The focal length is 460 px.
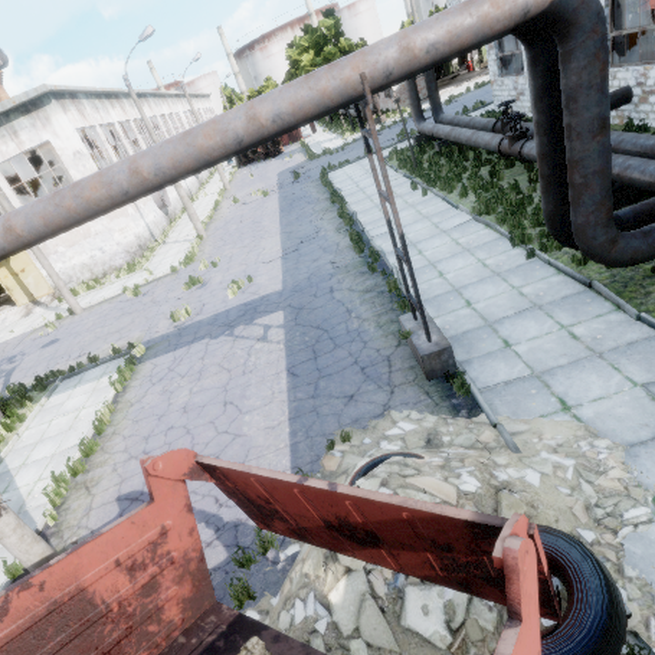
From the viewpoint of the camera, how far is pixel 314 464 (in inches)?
307

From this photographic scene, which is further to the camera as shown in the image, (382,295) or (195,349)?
(195,349)

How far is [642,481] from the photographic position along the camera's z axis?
571 centimetres

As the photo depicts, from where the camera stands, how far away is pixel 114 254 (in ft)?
94.3

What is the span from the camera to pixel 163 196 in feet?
118

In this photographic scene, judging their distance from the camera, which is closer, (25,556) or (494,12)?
(494,12)

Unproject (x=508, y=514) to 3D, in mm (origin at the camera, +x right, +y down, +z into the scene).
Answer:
(1988, 2081, 5068)

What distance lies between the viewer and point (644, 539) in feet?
16.8

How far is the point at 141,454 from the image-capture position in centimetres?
989

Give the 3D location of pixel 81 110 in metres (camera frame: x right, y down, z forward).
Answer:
(-15.08, -13.12, 28.41)

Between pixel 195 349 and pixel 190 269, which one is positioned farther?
pixel 190 269

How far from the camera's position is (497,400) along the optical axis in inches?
304

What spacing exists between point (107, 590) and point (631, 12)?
177 feet

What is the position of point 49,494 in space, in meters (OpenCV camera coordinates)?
(-5.99, 3.60, 9.19)

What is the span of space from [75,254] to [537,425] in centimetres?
2934

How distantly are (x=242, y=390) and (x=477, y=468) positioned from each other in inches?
253

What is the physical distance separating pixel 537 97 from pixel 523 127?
9.25 m

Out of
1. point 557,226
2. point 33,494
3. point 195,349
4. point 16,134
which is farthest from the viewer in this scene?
point 16,134

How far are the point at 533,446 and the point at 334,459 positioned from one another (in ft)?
9.91

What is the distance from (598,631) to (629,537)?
1.74 m

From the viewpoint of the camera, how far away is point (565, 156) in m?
8.35

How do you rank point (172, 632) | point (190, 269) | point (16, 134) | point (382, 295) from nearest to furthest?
point (172, 632) < point (382, 295) < point (190, 269) < point (16, 134)

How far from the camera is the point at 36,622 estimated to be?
3018mm
